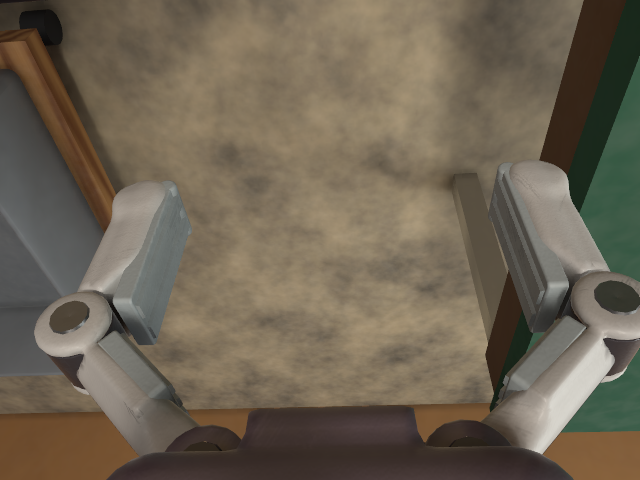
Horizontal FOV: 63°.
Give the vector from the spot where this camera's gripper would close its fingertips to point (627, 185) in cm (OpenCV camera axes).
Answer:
(36.9, -5.6, 51.3)

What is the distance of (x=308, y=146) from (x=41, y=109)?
2.296 feet

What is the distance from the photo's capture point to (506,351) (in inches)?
41.91

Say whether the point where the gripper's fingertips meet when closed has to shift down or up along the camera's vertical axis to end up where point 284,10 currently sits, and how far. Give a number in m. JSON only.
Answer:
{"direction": "up", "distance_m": 0.544}

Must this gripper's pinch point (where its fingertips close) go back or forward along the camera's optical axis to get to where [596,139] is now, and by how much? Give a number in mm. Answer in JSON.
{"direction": "forward", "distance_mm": 492}

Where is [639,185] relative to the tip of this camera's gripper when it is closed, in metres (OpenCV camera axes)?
(0.383, -0.056, 0.512)

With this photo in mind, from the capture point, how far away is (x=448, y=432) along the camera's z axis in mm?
71

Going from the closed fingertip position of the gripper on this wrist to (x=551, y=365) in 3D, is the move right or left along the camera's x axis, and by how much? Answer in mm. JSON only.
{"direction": "right", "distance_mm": 31}

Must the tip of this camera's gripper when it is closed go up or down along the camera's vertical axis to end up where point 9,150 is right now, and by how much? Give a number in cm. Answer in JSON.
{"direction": "up", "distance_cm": 18.0}

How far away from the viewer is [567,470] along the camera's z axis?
2449 millimetres

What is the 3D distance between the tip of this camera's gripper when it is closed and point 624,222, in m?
0.681

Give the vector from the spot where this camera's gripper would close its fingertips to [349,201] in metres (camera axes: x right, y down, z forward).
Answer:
(0.093, -0.115, 1.587)

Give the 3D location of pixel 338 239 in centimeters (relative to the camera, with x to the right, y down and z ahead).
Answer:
(6.5, -0.2, 183.7)

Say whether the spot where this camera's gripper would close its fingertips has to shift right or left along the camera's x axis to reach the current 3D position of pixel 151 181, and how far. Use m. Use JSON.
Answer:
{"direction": "left", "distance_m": 0.041}

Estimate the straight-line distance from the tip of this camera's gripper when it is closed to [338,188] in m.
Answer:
1.556

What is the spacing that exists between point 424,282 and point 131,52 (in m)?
1.279

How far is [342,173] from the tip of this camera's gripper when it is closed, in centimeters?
151.7

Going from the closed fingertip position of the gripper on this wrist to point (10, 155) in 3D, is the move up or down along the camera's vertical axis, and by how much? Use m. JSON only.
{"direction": "up", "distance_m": 0.169}

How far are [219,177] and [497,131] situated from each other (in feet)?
2.776

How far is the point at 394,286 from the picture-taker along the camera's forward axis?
6.637ft
